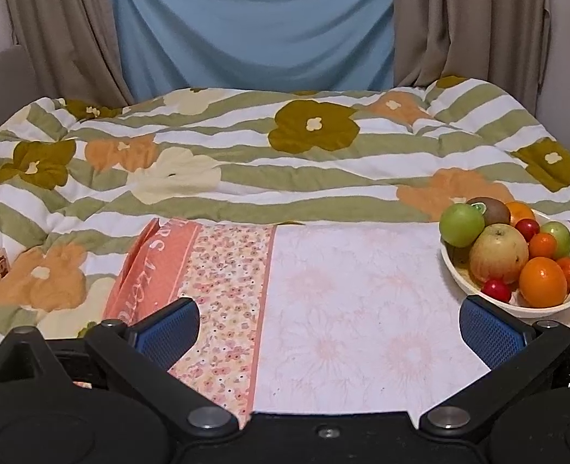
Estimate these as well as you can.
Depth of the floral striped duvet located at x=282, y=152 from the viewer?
1081 mm
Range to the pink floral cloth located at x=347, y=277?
479 mm
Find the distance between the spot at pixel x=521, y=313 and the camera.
361 mm
